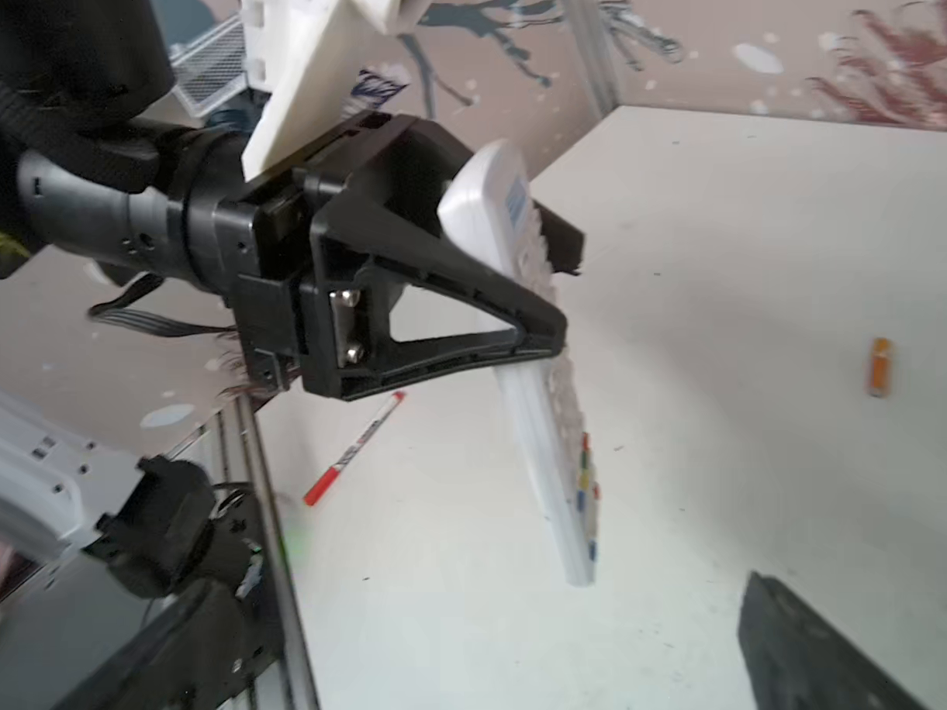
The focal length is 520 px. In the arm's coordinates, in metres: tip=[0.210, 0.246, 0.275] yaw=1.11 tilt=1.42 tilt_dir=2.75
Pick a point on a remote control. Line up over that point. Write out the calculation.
Remote control: pixel (554, 412)
Spot straight below the gripper: below the picture
Error right in the picture: about 0.003 m
Error up in the picture: about 0.091 m
Picture right, in the arm's axes = (cos(yaw), sin(yaw)) = (cos(1.11), sin(1.11)) = (0.445, 0.896)
Picture up, in the arm's axes = (-sin(yaw), cos(yaw)) = (-0.896, 0.445)
Move = error right * picture right + error up * picture up = 0.003 * (0.445, 0.896) + 0.091 * (-0.896, 0.445) = (-0.080, 0.043) m
Goal = tip + move = (0.210, 0.246) + (-0.080, 0.043) = (0.130, 0.289) m
Length of the move = sqrt((-0.080)^2 + 0.043^2) = 0.091 m
Already lined up (within 0.02 m)? 0.091 >= 0.02, so no
